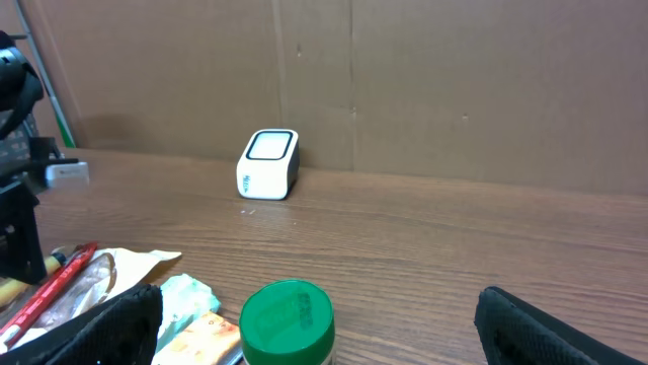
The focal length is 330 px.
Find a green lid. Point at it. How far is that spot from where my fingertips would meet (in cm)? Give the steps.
Where the fingertips would meet: pixel (320, 301), depth ≈ 9.5 cm
Green lid: pixel (287, 323), depth ≈ 22.1 cm
Ahead = object depth - fingertip depth = 22.1 - 9.5 = 12.6 cm
Right of the fingertips ≈ -2.3 cm
Down from the fingertips ≈ 6.1 cm
Distance = sqrt(ahead^2 + right^2 + down^2) = sqrt(12.6^2 + (-2.3)^2 + 6.1^2) = 14.2 cm
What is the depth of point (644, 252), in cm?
38.8
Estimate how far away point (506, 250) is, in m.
0.405
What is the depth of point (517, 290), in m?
0.345
